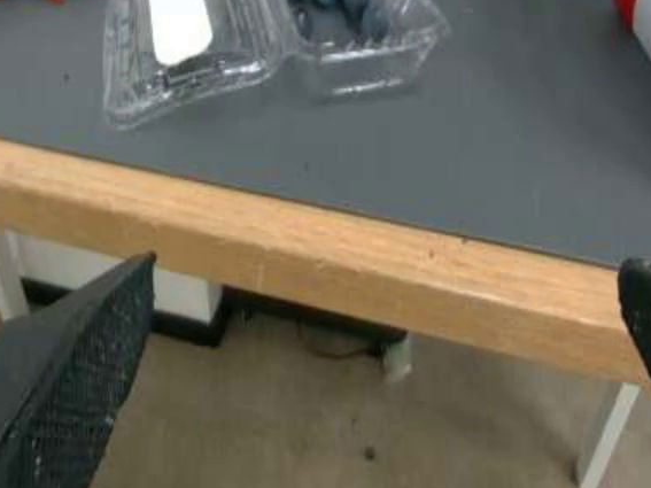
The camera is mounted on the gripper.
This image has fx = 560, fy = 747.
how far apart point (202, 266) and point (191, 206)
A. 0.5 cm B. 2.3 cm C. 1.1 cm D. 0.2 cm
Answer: B
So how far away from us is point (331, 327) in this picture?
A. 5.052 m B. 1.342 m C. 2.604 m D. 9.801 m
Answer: B
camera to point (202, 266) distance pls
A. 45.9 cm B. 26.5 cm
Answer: B
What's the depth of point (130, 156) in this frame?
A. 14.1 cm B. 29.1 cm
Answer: B
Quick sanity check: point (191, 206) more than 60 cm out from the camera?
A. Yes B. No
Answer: B
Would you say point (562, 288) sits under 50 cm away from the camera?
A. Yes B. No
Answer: A
